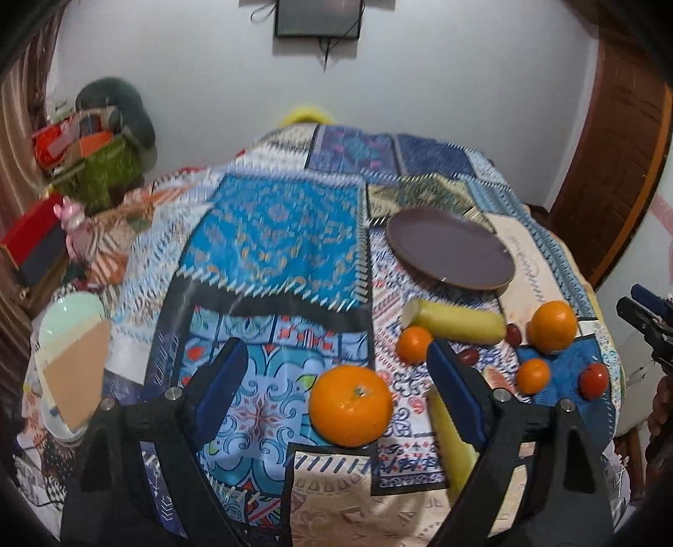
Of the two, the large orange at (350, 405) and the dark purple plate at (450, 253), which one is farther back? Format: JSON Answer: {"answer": "dark purple plate"}
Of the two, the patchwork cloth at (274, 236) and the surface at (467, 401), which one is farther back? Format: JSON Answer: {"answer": "patchwork cloth at (274, 236)"}
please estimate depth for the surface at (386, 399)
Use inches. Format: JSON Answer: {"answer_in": 6.6}
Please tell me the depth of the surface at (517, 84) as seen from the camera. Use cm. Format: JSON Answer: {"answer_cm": 100.9}
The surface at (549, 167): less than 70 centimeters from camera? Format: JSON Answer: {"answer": false}
